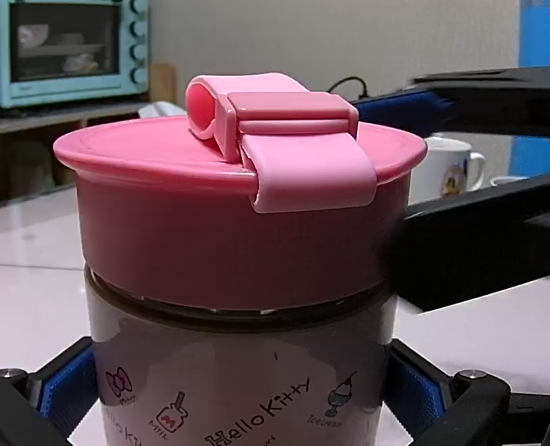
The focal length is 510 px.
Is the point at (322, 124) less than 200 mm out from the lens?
yes
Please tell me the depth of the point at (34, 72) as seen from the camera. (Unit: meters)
Its depth is about 1.020 m.
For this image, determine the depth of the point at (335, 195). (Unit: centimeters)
It's about 8.3 cm away.
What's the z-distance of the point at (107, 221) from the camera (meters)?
0.093 m, roughly.
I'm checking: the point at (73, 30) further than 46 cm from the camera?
yes
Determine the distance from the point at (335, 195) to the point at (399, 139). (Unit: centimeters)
~3.9 cm
